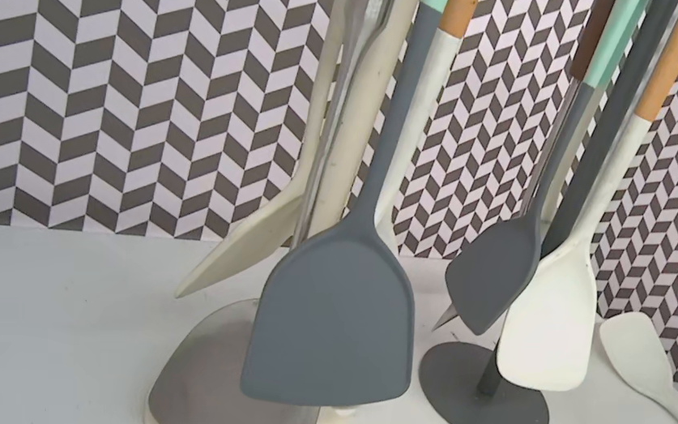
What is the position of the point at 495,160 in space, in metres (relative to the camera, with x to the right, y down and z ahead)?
(0.226, -0.068, 0.742)

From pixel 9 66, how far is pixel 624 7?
0.473 m

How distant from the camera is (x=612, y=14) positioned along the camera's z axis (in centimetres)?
37.1

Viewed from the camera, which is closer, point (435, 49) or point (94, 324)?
point (435, 49)

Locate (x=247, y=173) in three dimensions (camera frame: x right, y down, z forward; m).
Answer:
(-0.085, -0.035, 0.612)

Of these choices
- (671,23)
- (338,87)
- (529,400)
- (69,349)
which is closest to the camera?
(338,87)

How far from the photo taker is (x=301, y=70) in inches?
22.84

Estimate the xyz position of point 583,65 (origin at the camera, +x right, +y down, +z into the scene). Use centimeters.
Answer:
(19.2, -10.8, 39.4)

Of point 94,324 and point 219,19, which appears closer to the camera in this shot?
point 94,324

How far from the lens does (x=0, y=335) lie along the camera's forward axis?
0.440 m

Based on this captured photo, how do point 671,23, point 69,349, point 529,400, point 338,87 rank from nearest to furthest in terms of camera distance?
point 338,87
point 671,23
point 69,349
point 529,400

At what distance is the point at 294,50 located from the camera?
56.9cm

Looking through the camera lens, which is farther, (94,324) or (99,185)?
(99,185)

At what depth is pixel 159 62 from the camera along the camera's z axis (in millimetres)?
535

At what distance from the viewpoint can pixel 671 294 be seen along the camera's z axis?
71.7cm

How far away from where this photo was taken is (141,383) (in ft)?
1.405

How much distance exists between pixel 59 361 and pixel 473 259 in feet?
1.019

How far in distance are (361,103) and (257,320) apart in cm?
12.1

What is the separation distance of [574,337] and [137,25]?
44.9 centimetres

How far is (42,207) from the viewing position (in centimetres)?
55.8

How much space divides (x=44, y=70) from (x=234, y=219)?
0.672 ft

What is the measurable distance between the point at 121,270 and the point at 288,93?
217 mm

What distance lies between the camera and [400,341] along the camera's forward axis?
1.082ft
